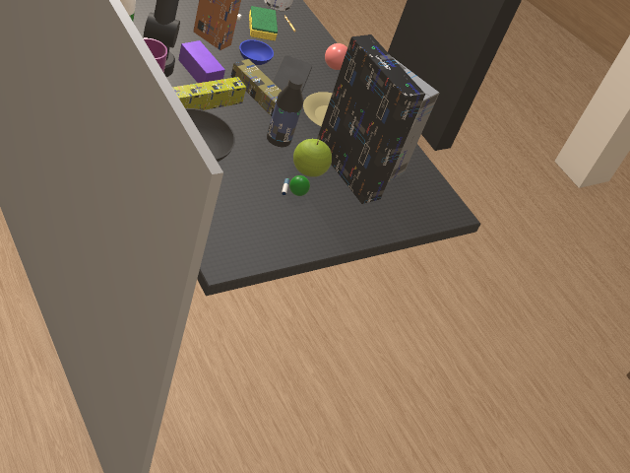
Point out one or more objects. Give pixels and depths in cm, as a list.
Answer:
- box [212,94]: 192.3 cm
- bottle [285,113]: 186.3 cm

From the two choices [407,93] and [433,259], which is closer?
[407,93]

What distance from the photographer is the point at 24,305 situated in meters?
2.605

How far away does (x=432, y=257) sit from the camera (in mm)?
3205

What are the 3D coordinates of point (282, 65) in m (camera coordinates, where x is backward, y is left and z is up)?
(-2.128, 0.080, 0.413)

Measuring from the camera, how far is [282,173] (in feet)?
6.127

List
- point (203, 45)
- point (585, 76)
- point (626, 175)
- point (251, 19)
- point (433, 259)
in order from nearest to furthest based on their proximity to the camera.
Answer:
1. point (203, 45)
2. point (251, 19)
3. point (433, 259)
4. point (626, 175)
5. point (585, 76)

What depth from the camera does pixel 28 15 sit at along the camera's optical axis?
2.118 meters

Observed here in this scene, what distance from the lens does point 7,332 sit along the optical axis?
2528 millimetres

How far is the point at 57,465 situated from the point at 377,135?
124.3cm

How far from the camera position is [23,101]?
7.606 ft

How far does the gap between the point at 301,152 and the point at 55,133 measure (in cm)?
65.2

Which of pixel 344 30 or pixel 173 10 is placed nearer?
pixel 173 10

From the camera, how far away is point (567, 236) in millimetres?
3494

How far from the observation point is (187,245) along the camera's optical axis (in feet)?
4.940

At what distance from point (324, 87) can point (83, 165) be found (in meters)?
0.599

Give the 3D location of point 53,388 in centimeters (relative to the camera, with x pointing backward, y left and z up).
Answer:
(-244.2, 72.5, -42.2)

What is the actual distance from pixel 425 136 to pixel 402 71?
198.2cm
